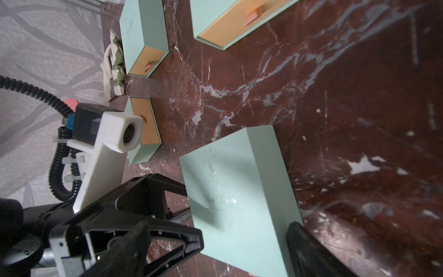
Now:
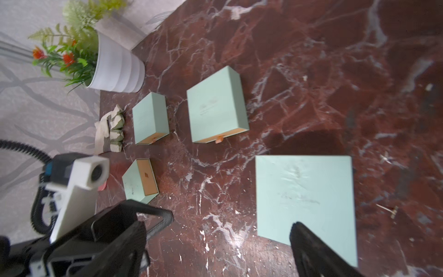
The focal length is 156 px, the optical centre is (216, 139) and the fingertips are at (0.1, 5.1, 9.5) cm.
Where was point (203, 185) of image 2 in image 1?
[218, 131]
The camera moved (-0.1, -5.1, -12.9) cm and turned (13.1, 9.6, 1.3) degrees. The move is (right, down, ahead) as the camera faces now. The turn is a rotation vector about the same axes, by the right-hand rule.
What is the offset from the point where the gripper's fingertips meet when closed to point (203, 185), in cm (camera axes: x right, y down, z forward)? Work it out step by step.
Match in image 1: (218, 131)
Lens distortion: small, but non-square pixels can throw off triangulation
Estimated depth ≈ 29.4 cm
Right of the camera ≈ -2.5 cm
Down from the camera ≈ 8.2 cm
From the fingertips = (right, down, depth) - fingertips = (-2.5, 8.2, 29.4) - (0.1, 5.1, 9.5) = (-2.6, 3.1, 19.9) cm
Between the fingers? no
